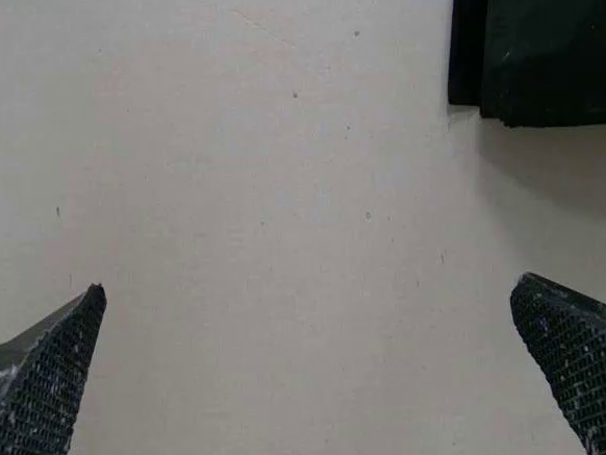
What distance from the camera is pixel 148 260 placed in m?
0.546

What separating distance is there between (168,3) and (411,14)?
23.8cm

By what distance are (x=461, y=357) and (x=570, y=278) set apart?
0.126m

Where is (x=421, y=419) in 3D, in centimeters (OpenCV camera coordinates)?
(13.4, 16.4, 58.3)

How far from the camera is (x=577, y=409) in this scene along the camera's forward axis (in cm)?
11.2

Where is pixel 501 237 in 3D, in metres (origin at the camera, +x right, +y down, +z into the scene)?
(0.206, 0.009, 0.543)

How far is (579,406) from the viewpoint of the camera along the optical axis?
0.111 metres

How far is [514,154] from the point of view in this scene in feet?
1.727

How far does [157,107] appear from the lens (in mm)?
517

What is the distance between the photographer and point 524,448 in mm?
588

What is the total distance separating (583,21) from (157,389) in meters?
0.499

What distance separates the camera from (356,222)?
1.772 feet

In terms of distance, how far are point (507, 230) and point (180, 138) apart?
34.7 centimetres

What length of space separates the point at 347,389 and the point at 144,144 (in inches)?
11.86

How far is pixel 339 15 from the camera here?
0.503m

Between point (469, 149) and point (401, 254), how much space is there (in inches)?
4.10

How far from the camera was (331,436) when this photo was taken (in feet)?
1.924

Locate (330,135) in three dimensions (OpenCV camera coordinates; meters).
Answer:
(0.028, -0.070, 0.523)
